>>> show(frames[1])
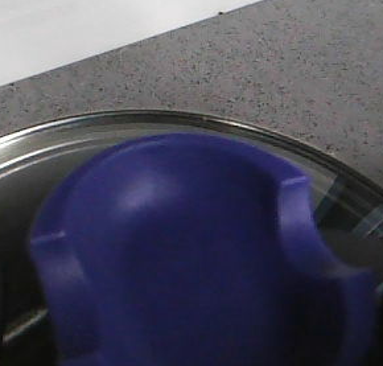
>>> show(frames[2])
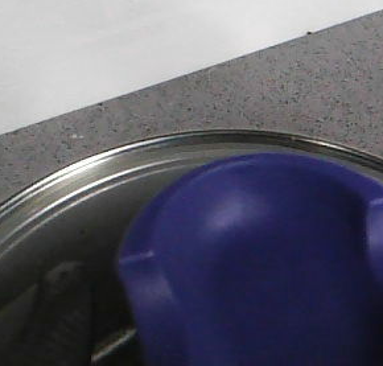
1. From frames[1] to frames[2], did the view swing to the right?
No.
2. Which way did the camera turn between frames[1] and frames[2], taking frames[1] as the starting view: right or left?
Left.
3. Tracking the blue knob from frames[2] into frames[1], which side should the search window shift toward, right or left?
Left.
